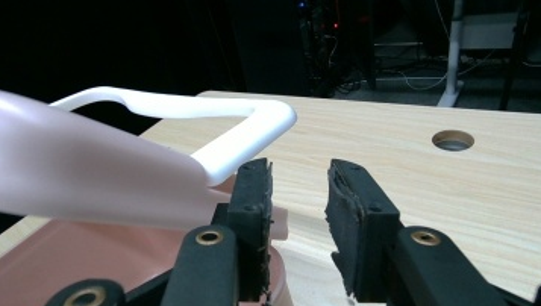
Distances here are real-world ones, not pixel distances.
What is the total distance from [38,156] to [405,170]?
392 millimetres

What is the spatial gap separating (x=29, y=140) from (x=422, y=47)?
2.181 metres

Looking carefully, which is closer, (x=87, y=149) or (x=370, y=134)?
(x=87, y=149)

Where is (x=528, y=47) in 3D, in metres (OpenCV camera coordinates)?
(0.795, -0.325, 1.021)

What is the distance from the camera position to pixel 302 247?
34.5 centimetres

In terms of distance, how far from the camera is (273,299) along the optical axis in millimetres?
167

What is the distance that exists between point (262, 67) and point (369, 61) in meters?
0.565

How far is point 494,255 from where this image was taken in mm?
290

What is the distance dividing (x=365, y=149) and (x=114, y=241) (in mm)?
332

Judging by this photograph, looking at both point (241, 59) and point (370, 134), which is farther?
point (241, 59)

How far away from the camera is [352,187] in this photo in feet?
0.287

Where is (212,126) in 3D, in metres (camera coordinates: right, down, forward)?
(-0.107, -0.049, 0.616)

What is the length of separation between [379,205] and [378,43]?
2291 millimetres

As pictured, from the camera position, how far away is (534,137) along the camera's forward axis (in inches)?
15.87

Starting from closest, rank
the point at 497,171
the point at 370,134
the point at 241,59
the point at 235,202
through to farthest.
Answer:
1. the point at 235,202
2. the point at 497,171
3. the point at 370,134
4. the point at 241,59

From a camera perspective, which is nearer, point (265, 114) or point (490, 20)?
point (265, 114)

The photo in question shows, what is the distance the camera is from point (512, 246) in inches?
11.53

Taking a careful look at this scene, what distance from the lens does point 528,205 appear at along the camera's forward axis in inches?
12.79

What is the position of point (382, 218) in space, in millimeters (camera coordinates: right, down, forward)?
(25, 15, 74)

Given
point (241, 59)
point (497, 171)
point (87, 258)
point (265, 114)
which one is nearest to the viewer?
point (265, 114)

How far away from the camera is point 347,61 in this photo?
2.029m

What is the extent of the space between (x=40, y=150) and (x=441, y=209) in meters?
0.358

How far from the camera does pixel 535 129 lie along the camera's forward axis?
41.3cm
